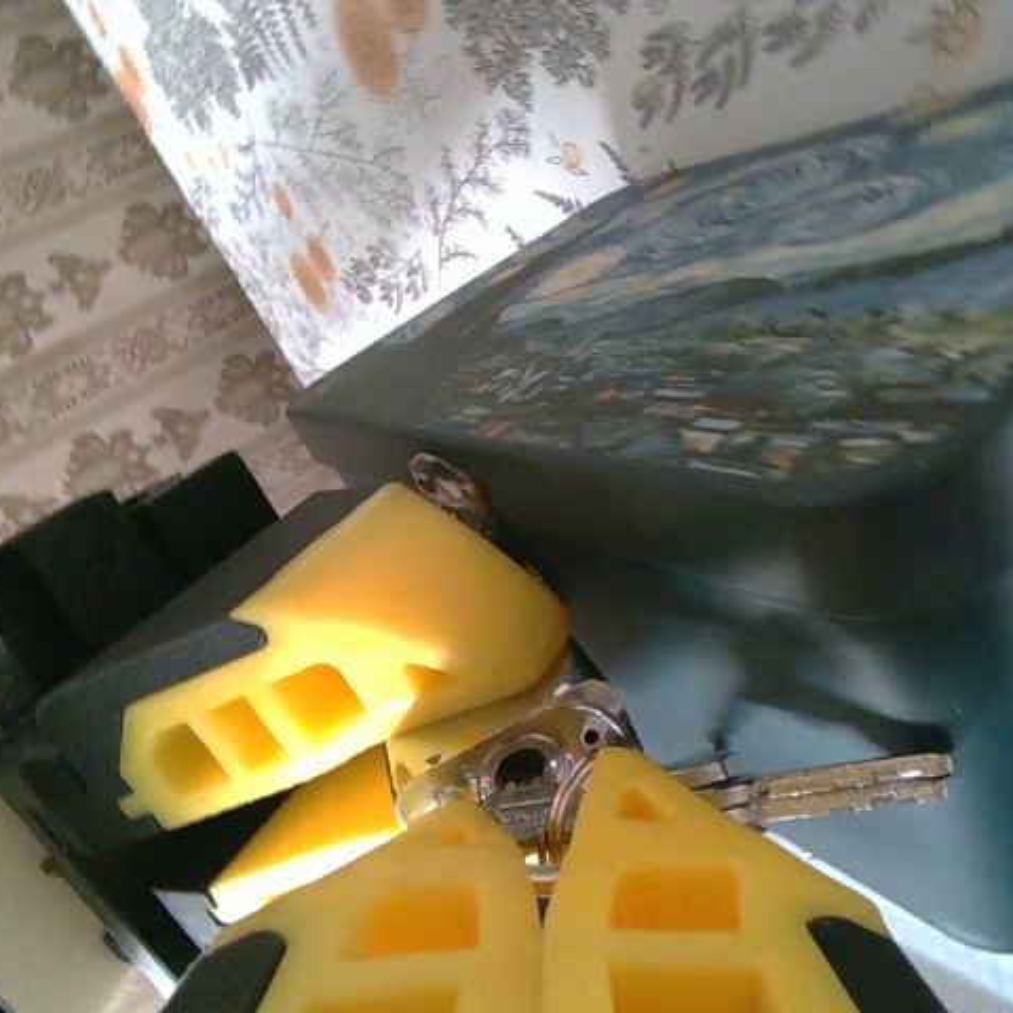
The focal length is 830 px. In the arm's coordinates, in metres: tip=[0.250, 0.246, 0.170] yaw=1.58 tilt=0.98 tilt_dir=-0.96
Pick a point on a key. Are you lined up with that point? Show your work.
Key: at (838, 788)
Going straight down, the gripper lands at: (720, 666)
Gap right in the image ≈ 0.020 m
Gap up in the image ≈ 0.003 m
Image right, in the arm's axes = (cos(yaw), sin(yaw)) = (cos(1.58), sin(1.58)) = (-0.009, 1.000)
Image up, in the arm's axes = (-sin(yaw), cos(yaw)) = (-1.000, -0.009)
Move = gap right × image right + gap up × image up = 0.020 × (-0.009, 1.000) + 0.003 × (-1.000, -0.009) = (-0.003, 0.020) m
Goal = tip + move = (0.250, 0.246) + (-0.003, 0.020) = (0.247, 0.266) m
Distance to move = √((-0.003)² + 0.020²) = 0.02022 m
Lined up (within 0.02 m)? 0.02022 ≥ 0.02, so no
